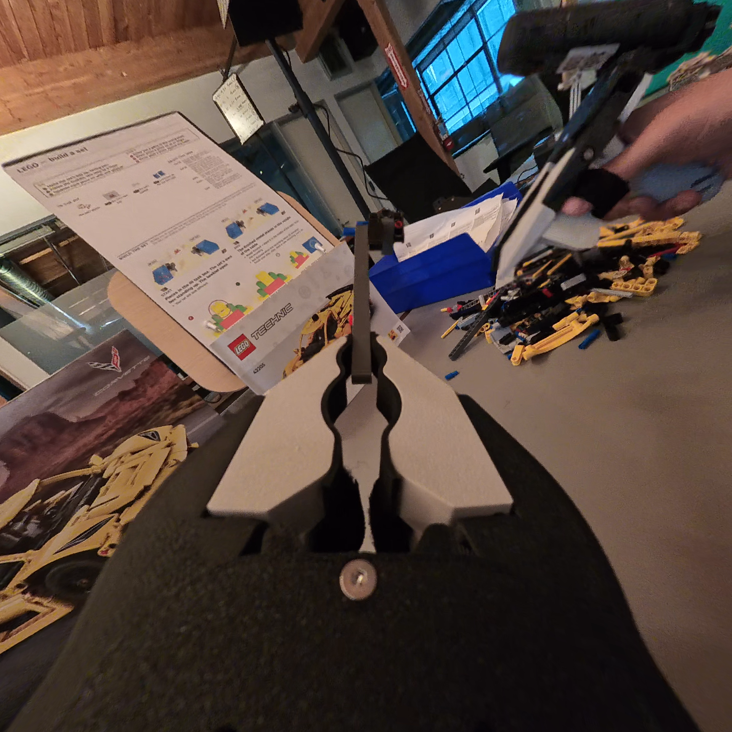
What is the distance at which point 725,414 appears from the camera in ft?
0.598

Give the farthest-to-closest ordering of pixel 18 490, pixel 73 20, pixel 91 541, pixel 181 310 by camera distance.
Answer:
1. pixel 73 20
2. pixel 181 310
3. pixel 91 541
4. pixel 18 490

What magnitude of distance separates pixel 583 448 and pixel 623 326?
5.54 inches

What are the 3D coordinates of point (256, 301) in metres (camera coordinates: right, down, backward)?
(-0.170, -0.099, -0.475)

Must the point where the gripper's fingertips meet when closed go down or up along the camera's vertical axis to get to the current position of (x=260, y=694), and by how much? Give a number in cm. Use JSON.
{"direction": "down", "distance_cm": 5.6}

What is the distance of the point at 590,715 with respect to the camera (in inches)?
1.48

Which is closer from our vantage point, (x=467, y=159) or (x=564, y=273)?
(x=564, y=273)

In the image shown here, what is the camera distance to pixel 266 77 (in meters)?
3.921

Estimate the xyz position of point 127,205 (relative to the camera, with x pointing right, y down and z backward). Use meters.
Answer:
(-0.358, -0.241, -0.462)

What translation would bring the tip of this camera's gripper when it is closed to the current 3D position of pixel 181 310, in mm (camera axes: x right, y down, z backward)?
(-261, -65, -282)

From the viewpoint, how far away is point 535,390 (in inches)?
11.07

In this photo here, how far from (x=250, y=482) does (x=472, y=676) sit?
5.2cm

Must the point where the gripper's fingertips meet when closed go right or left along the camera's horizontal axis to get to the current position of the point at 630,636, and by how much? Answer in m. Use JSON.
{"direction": "right", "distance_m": 0.041}

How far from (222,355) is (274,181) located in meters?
4.654

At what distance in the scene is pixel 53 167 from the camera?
1.481 feet

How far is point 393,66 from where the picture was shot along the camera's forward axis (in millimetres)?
3604

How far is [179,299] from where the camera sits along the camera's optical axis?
0.439 meters

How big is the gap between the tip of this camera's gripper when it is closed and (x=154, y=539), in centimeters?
11.3

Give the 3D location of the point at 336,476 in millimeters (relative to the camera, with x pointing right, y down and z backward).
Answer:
(-7, 26, -72)

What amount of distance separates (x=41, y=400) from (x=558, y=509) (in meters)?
0.479

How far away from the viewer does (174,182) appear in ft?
1.643

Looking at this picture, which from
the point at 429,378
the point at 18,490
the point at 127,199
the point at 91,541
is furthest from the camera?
the point at 127,199

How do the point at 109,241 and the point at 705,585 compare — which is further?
the point at 109,241

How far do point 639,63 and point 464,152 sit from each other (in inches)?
206.19

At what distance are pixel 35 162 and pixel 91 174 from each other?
6.6cm

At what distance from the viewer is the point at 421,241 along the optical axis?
70.0 centimetres
